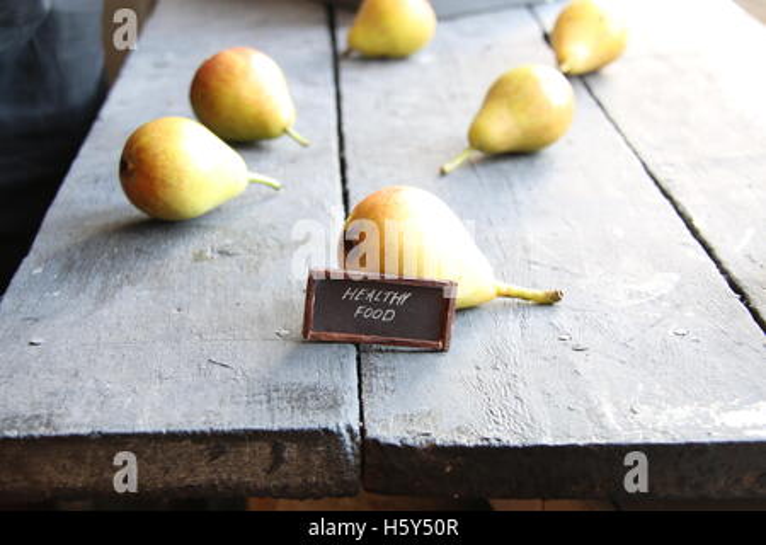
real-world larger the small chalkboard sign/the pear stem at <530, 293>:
The small chalkboard sign.
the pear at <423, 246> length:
4 in.
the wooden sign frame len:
3 in.
